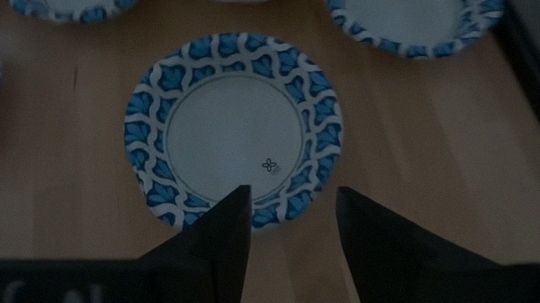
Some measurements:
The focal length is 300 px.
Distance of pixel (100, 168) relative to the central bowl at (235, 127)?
143 millimeters

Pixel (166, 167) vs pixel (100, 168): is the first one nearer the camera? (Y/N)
Y

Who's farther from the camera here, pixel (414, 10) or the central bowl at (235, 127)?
pixel (414, 10)

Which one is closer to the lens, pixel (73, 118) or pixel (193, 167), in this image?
pixel (193, 167)

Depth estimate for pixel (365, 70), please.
320 millimeters

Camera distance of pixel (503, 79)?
313 millimeters

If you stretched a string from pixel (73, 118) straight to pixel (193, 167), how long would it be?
155 millimeters

